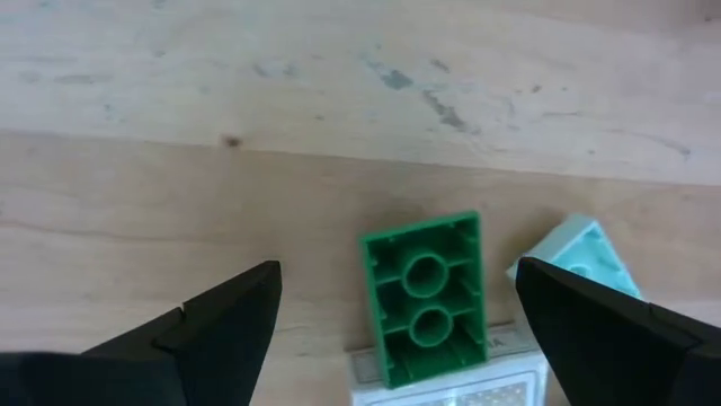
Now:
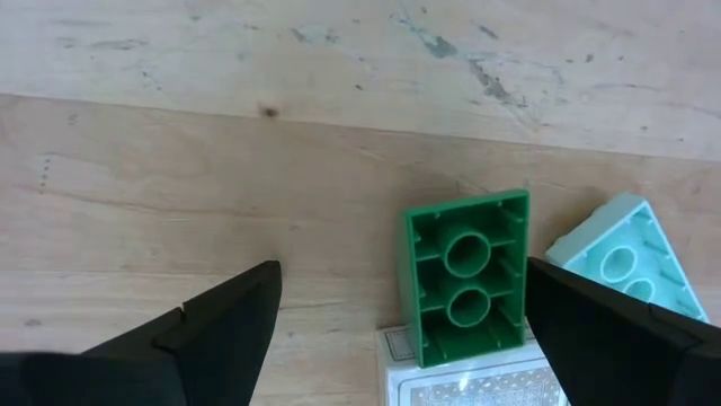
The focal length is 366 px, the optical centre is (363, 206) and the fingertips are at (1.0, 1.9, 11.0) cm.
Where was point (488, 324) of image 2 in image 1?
[451, 342]
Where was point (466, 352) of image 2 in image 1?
[432, 372]
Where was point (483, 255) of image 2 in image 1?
[441, 275]
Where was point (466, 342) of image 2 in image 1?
[431, 361]
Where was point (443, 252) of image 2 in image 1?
[402, 274]
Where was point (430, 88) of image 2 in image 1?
[388, 118]
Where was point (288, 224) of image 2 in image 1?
[254, 251]
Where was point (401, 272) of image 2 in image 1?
[364, 295]
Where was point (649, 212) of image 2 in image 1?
[599, 232]
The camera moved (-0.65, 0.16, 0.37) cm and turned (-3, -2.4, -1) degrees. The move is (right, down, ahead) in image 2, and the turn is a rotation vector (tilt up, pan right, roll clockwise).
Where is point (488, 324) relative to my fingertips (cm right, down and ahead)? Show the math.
Match in image 1: (451, 342)
Lens distortion: small
Without the rotation = (451, 342) rotated by (3, 2.4, 1) degrees = (463, 324)
Parallax in x = 463 - 488 = -25 px
Pixels from centre = 463 - 363 = 100 px
Depth = (focal length · move right - pixels from centre · move ahead) / parallax = (366 · (-0.65) - 100 · 0.37) / (-25) = (-237.9 - 37) / (-25) = -274.9 / (-25) = 11.0 cm
Right of the camera = (x - centre x) · depth / focal length = (488 - 363) · 11.0 / 366 = 3.8 cm
Down from the camera = (y - centre y) · depth / focal length = (324 - 206) · 11.0 / 366 = 3.5 cm
From the fingertips = (right, down, depth) - fingertips = (3.8, 3.5, 11.0) - (1.0, 1.9, 11.0) = (2.8, 1.6, 0.0) cm
Between the fingers? maybe
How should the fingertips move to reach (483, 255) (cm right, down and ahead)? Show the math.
Match in image 1: (441, 275)
Lens distortion: small
Without the rotation = (441, 275) rotated by (3, 2.4, 1) degrees = (455, 257)
Parallax in x = 455 - 483 = -28 px
Pixels from centre = 455 - 363 = 92 px
Depth = (focal length · move right - pixels from centre · move ahead) / parallax = (366 · (-0.65) - 92 · 0.37) / (-28) = (-237.9 - 34.04) / (-28) = -271.94 / (-28) = 9.7 cm
Right of the camera = (x - centre x) · depth / focal length = (483 - 363) · 9.7 / 366 = 3.2 cm
Down from the camera = (y - centre y) · depth / focal length = (255 - 206) · 9.7 / 366 = 1.3 cm
From the fingertips = (right, down, depth) - fingertips = (3.2, 1.3, 9.7) - (1.0, 1.9, 11.0) = (2.2, -0.6, -1.3) cm
Between the fingers? maybe
